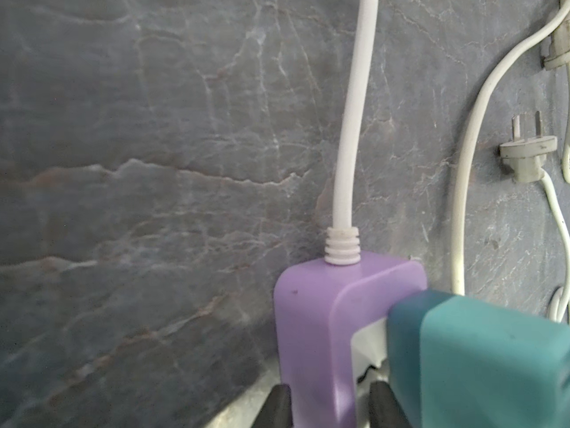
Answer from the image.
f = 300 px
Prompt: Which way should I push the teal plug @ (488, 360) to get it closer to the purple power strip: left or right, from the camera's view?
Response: left

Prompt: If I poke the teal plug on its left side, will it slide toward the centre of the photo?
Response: no

